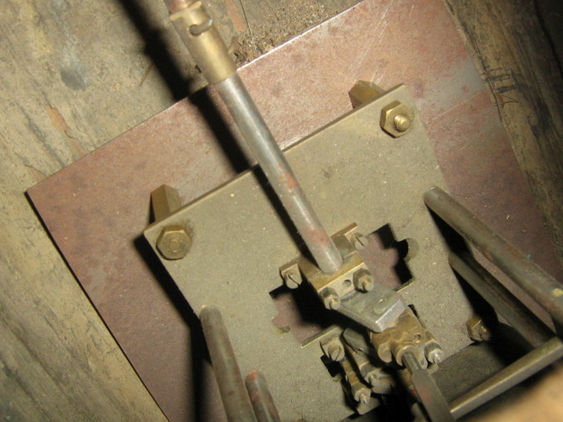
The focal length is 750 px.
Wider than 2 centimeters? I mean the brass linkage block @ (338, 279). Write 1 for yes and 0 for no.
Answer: 1
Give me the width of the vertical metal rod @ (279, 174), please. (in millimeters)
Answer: 10 millimeters
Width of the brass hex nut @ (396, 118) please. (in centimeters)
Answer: 1.5 centimeters
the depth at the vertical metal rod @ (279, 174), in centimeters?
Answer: 31.8 centimeters
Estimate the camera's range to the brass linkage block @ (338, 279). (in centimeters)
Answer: 34.2 centimeters
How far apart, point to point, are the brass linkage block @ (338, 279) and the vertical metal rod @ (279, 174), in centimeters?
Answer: 5.9 centimeters
